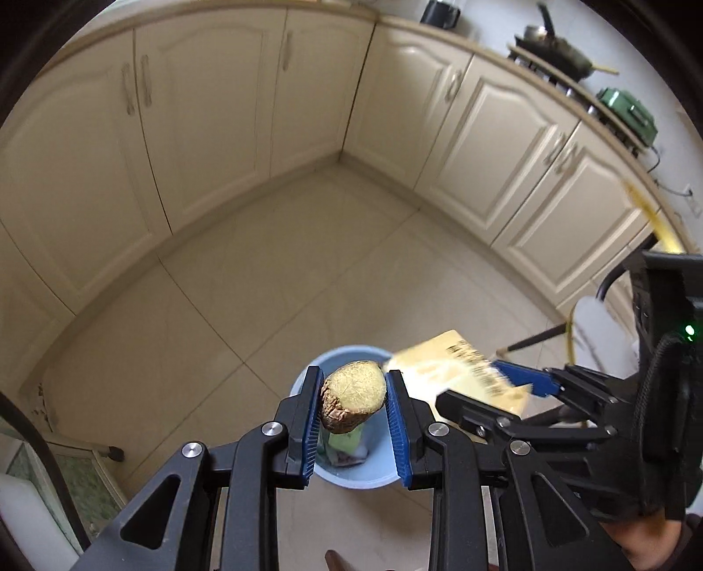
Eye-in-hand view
Which one is farther, camera-wise: the spot at column 302, row 231 or the spot at column 277, row 360?
The spot at column 302, row 231

Estimate depth: the spot at column 478, row 89. Give it in cm. Roughly is fine. Don't use digits.
Seventy-three centimetres

quick q: the spot at column 304, row 312 under 41 centimetres from the cam?
No

Estimate how far from the lens the spot at column 208, row 142 is. Give it in cm. Roughly is fine. Don't use digits.
Seventy-one centimetres

What's the range from the camera to the spot at column 500, row 120? Give it in cm. Roughly is fine. Don't use digits.
Seventy-six centimetres

distance from camera to the spot at column 499, row 92? Give it in cm. Roughly is fine. Don't use digits.
Sixty-eight centimetres

Please estimate how far the spot at column 277, row 360 lies from the spot at column 302, row 231. Give it in cm. Roughly is fine. Don't use digits.
Fifty-four centimetres

